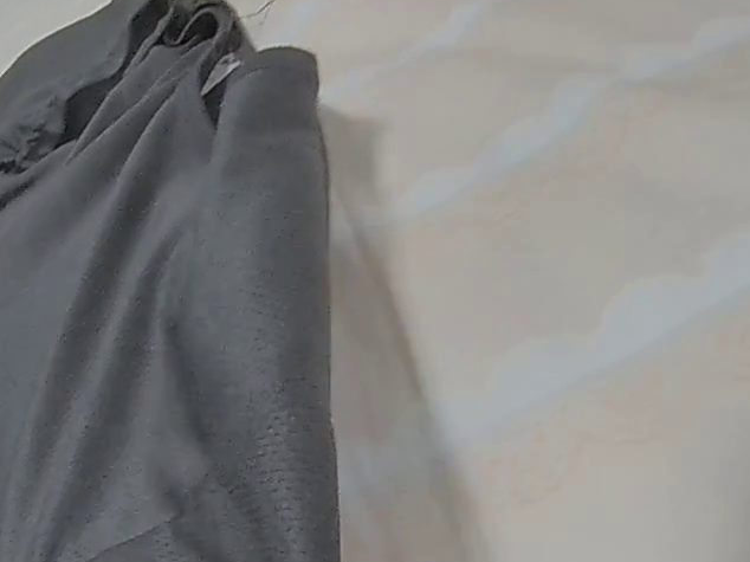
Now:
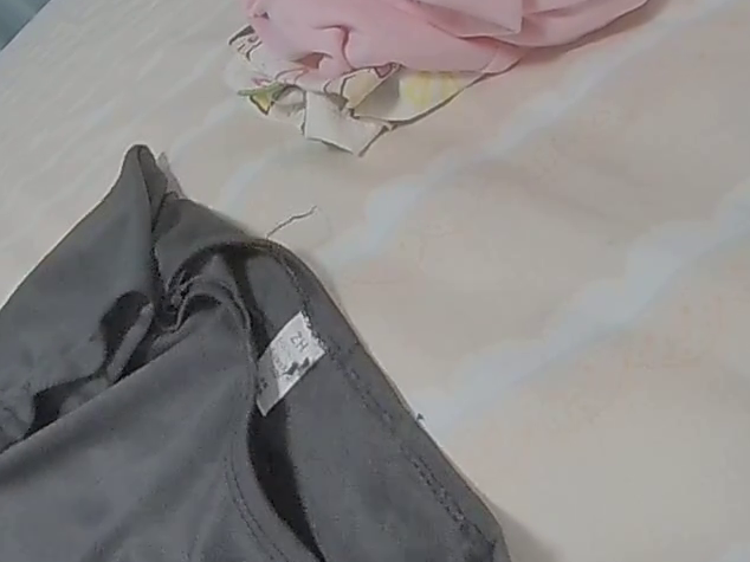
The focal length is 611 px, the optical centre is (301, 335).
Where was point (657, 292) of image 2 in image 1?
[469, 25]
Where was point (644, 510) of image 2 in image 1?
[448, 117]
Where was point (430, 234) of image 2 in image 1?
[331, 21]
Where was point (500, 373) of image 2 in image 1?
[366, 76]
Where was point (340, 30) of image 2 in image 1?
out of view
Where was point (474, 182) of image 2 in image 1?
out of view
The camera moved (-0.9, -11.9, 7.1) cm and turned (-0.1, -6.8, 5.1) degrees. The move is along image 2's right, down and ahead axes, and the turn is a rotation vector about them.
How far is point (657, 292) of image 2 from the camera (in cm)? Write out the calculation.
Match in image 1: (469, 25)
Lens distortion: too large to triangulate
Depth by eye ~ 14.3 cm
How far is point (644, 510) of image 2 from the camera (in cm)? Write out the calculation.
Match in image 1: (448, 117)
Lens distortion: too large to triangulate
Depth by eye ~ 12.2 cm
